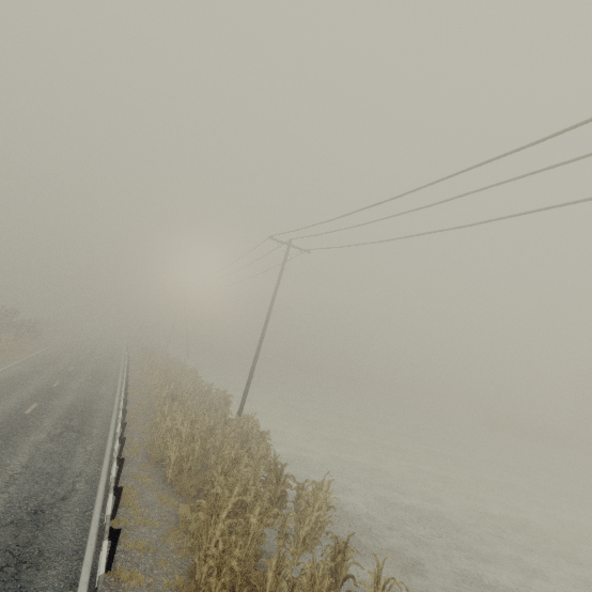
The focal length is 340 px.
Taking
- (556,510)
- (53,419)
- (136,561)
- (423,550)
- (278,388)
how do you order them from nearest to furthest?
1. (136,561)
2. (423,550)
3. (53,419)
4. (556,510)
5. (278,388)

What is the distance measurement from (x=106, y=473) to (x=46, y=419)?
18.6 ft

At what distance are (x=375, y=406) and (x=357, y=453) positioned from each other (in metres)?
28.5

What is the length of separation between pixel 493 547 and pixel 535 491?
48.0ft

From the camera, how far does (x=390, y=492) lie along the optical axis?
57.2ft

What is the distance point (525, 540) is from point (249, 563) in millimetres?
13887

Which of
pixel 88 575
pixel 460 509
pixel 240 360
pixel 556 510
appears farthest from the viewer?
pixel 240 360

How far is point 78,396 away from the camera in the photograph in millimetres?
19311

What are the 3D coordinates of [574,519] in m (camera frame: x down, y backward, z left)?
(12.77, -20.29, -15.76)

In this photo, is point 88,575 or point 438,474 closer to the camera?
point 88,575

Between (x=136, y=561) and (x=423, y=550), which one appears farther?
(x=423, y=550)

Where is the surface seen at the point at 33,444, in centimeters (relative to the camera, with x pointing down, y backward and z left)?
(545, -1222, 962)

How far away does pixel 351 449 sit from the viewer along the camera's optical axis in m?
24.4

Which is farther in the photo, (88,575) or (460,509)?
(460,509)

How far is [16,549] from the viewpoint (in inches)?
285

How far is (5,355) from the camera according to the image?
26968 mm
